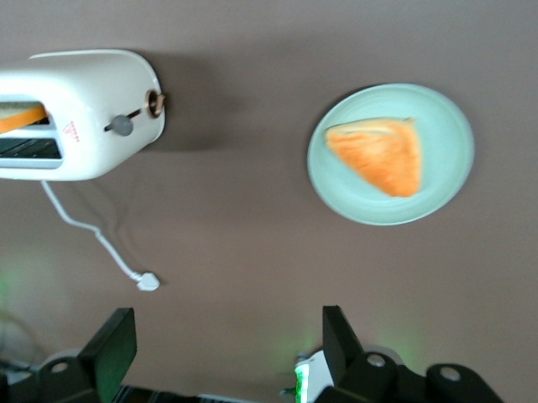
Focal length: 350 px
The horizontal and vertical correction to target the triangular pastry located at <379, 148> is 16.2 cm to the right and 6.4 cm up.
To line the gripper up with the white toaster, it should move 16.0 cm to the left and 12.1 cm up.
The distance from the fingertips to the pale green plate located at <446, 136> is 39.4 cm.
The depth of the white toaster is 38.1 cm.
The fingertips would draw even with the triangular pastry located at <379, 148> after a forward move of 28.3 cm.
